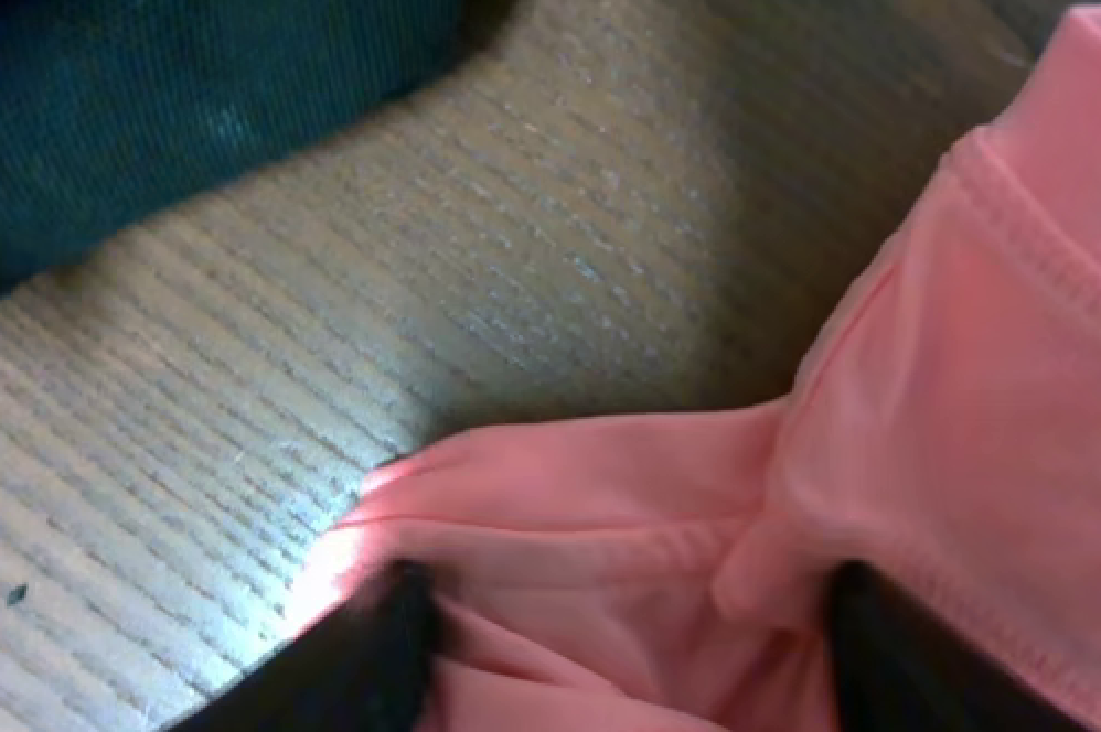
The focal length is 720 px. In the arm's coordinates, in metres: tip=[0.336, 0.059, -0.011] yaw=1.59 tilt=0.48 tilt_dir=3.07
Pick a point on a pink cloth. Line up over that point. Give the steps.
Pink cloth: at (1035, 442)
Going straight down, the gripper lands at: (610, 598)
Gap right in the image ≈ 0.050 m
Gap up in the image ≈ 0.022 m
Image right, in the arm's axes = (cos(yaw), sin(yaw)) = (cos(1.59), sin(1.59)) = (-0.019, 1.000)
Image up, in the arm's axes = (-sin(yaw), cos(yaw)) = (-1.000, -0.019)
Move = gap right * image right + gap up * image up = 0.050 * (-0.019, 1.000) + 0.022 * (-1.000, -0.019) = (-0.023, 0.050) m
New position = tip + move = (0.336, 0.059) + (-0.023, 0.050) = (0.313, 0.109) m
Distance to move = sqrt((-0.023)^2 + 0.050^2) = 0.055 m
Lined up before the move (within 0.02 m)? 0.055 >= 0.02, so no
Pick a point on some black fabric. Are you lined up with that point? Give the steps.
Black fabric: at (122, 71)
Going straight down, the gripper lands at: (610, 598)
Gap right in the image ≈ -0.051 m
Gap up in the image ≈ 0.060 m
Image right, in the arm's axes = (cos(yaw), sin(yaw)) = (cos(1.59), sin(1.59)) = (-0.019, 1.000)
Image up, in the arm's axes = (-sin(yaw), cos(yaw)) = (-1.000, -0.019)
Move = gap right * image right + gap up * image up = -0.051 * (-0.019, 1.000) + 0.060 * (-1.000, -0.019) = (-0.059, -0.052) m
New position = tip + move = (0.336, 0.059) + (-0.059, -0.052) = (0.277, 0.007) m
Distance to move = sqrt((-0.059)^2 + (-0.052)^2) = 0.079 m
Lined up (within 0.02 m)? 0.079 >= 0.02, so no
